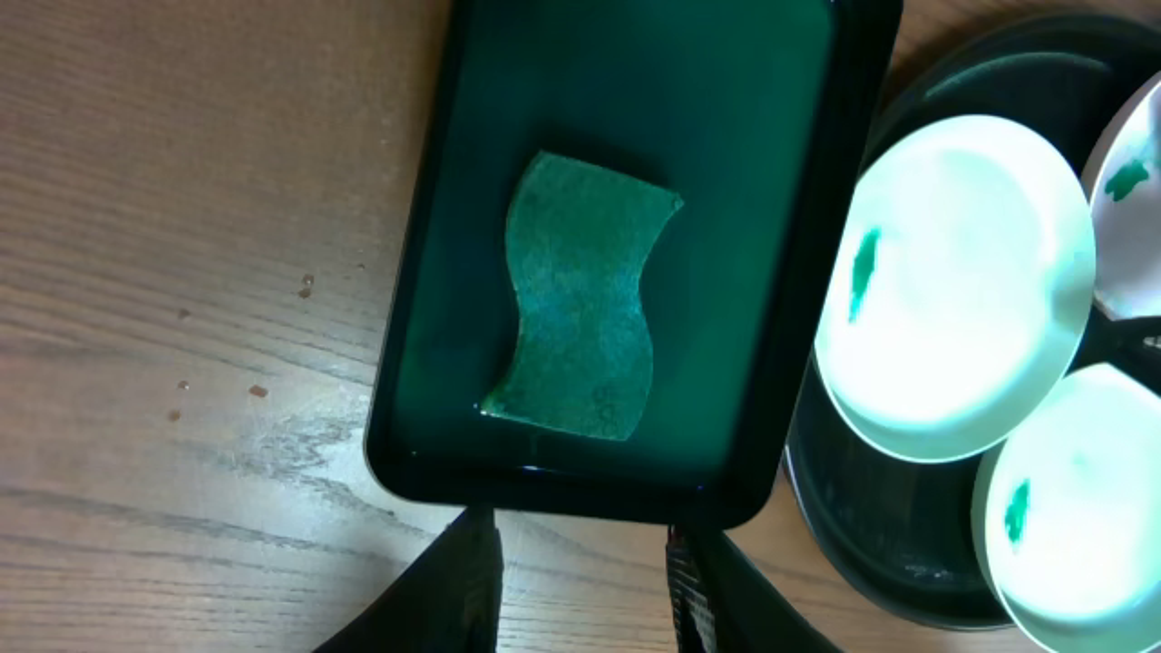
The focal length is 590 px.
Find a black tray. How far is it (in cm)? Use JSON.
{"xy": [630, 84], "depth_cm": 27.0}
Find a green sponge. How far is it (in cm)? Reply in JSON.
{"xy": [590, 216], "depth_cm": 24.7}
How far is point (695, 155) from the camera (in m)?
0.283
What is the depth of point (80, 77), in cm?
21.8
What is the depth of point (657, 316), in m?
0.291
